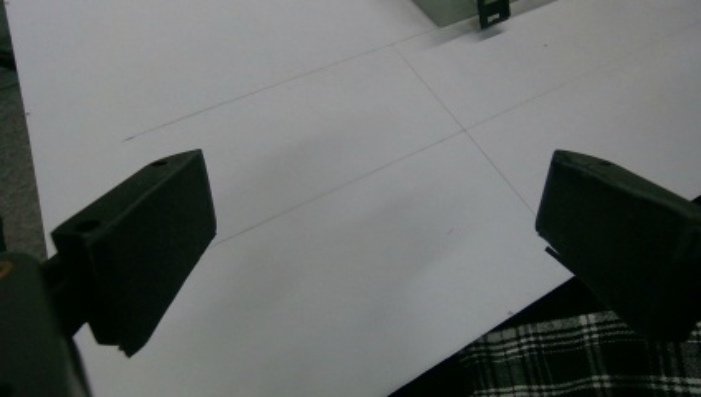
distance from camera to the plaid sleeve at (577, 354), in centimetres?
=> About 17 cm.
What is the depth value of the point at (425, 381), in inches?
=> Somewhere near 7 in.
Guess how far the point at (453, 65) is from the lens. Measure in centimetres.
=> It's roughly 26 cm from the lens.
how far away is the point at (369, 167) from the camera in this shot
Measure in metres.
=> Close to 0.22 m.
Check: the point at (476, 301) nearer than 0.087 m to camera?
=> No.
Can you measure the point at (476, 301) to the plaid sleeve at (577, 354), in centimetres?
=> roughly 5 cm
